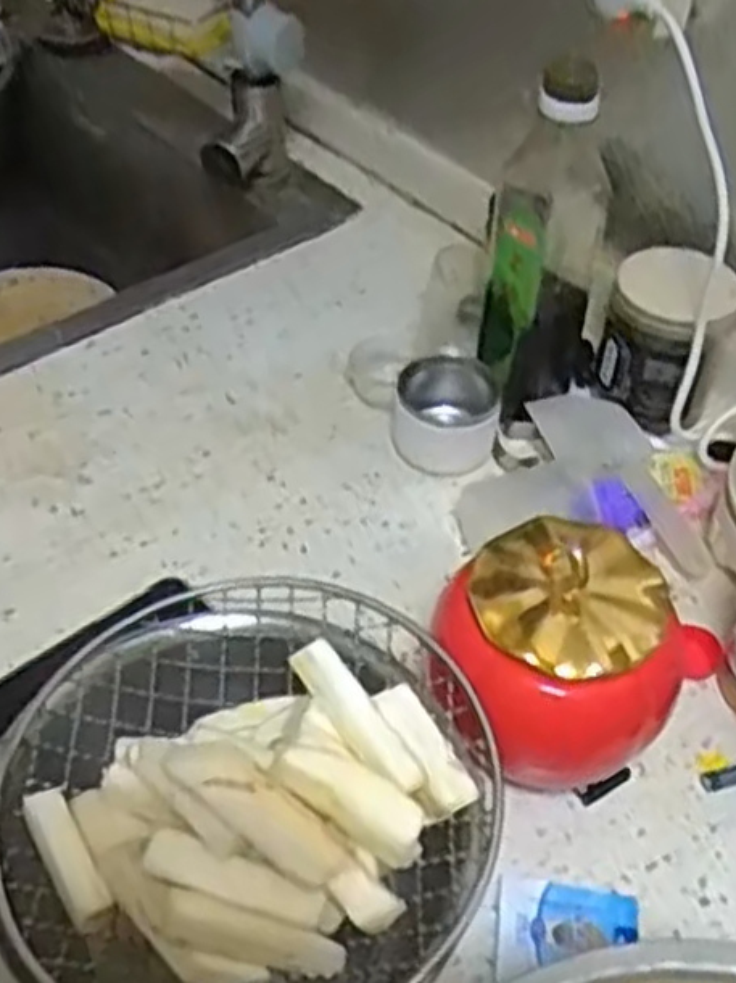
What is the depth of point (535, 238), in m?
0.68
